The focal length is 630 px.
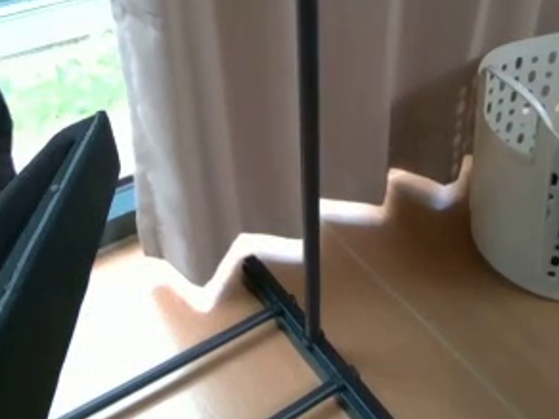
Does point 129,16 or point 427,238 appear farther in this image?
point 427,238

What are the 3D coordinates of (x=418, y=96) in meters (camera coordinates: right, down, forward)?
(0.253, -0.207, 1.127)

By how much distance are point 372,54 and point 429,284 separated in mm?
402

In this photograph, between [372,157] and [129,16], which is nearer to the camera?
[129,16]

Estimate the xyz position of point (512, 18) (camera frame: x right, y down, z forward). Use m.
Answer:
(0.420, -0.346, 1.095)

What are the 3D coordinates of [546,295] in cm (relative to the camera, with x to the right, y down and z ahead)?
(43.3, 13.8, 101.7)

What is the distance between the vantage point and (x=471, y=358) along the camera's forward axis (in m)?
0.963

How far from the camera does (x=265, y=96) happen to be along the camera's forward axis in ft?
3.082

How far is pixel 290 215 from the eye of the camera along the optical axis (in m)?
1.094

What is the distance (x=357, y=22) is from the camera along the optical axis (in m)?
0.952

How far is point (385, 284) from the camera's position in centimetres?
108.9

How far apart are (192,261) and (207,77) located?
1.016 ft

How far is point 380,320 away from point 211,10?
550mm

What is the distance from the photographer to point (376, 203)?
118.7 cm

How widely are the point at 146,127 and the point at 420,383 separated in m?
0.546

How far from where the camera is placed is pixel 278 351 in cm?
99.5

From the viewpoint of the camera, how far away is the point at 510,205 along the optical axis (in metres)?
0.952

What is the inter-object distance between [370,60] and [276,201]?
0.284m

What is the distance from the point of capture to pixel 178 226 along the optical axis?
3.284 feet

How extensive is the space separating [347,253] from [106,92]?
50.9 centimetres
